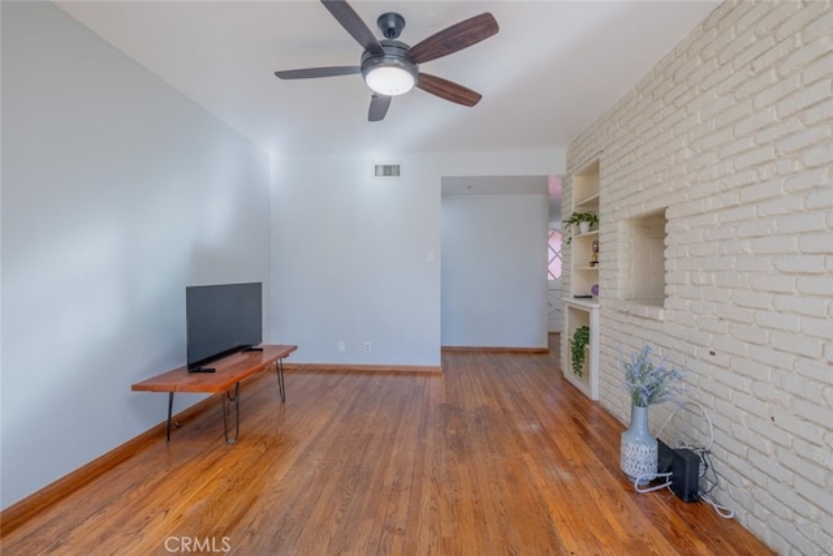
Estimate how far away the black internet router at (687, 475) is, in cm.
186.7
